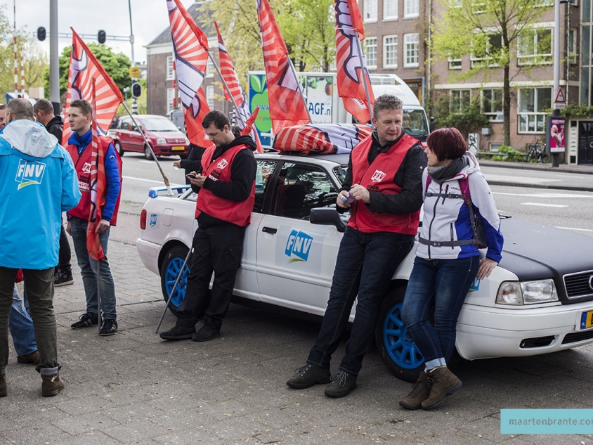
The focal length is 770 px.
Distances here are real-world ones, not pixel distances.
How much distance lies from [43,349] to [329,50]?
3588 cm

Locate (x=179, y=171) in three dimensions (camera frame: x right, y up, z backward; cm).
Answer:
(-371, 160, -2445)

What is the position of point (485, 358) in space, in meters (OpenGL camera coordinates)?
(1.26, -0.91, -5.19)

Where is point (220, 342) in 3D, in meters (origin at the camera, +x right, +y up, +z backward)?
(-0.62, -0.97, -6.30)

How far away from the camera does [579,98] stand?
39.9 metres

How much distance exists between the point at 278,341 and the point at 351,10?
3.17 m

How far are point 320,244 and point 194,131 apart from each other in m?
2.90

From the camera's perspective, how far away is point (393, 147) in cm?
506

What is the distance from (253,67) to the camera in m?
41.9

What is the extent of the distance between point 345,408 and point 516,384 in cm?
124

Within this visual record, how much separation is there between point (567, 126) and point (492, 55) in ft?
16.6

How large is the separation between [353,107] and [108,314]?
2.95 metres

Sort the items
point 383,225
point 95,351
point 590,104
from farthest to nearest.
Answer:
1. point 590,104
2. point 95,351
3. point 383,225

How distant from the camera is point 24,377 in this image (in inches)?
213

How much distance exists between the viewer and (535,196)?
18.4 m

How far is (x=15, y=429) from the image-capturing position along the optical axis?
4407mm

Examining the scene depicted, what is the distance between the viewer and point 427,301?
482cm

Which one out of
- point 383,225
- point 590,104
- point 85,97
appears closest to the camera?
point 383,225

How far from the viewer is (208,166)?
642 cm

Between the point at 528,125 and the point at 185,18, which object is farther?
the point at 528,125

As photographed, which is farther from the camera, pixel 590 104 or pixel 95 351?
pixel 590 104

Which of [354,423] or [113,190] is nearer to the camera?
[354,423]

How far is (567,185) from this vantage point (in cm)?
2131
